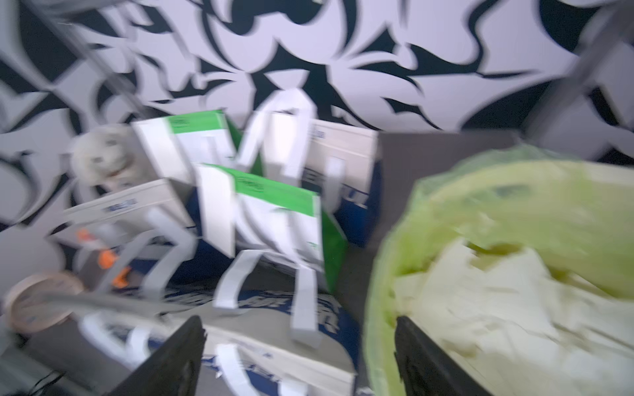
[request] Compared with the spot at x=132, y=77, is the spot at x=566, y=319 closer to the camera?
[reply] Yes
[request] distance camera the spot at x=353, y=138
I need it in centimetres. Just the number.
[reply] 28.2
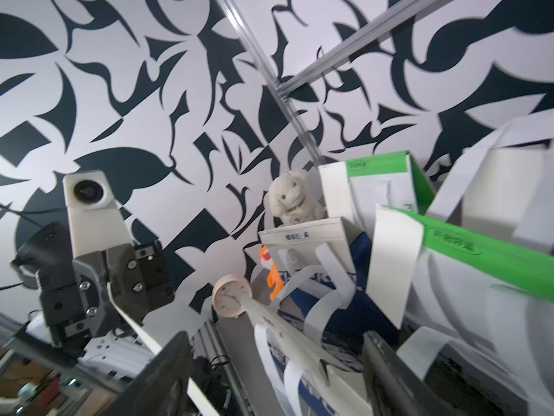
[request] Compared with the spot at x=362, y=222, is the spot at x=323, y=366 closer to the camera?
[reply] Yes
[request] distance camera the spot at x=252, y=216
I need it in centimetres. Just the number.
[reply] 90.5
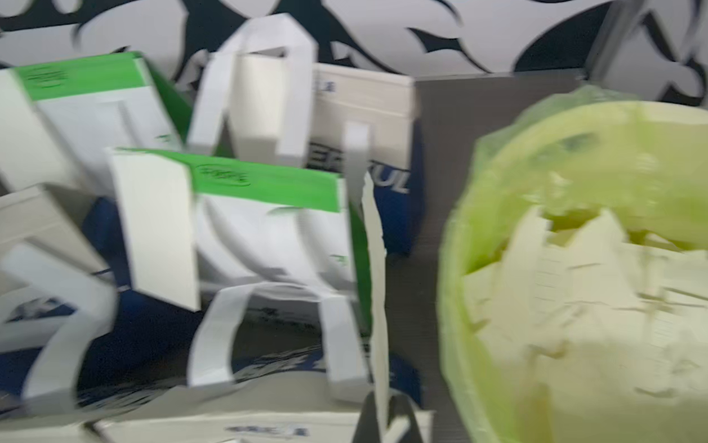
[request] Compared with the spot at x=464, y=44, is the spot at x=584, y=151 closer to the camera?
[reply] Yes
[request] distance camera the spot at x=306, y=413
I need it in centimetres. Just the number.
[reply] 23.6
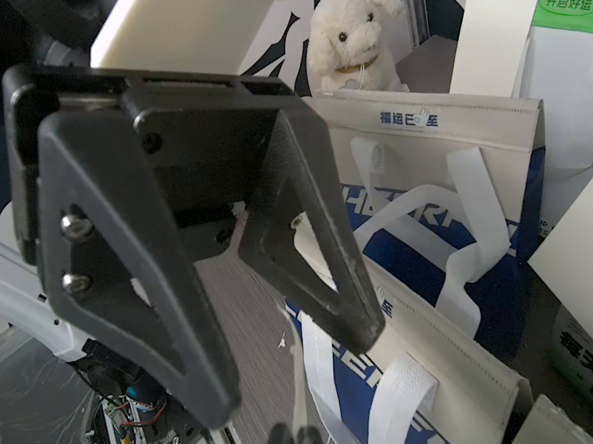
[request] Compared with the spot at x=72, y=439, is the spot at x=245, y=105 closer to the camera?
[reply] Yes
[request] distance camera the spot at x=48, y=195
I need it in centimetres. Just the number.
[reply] 11.7
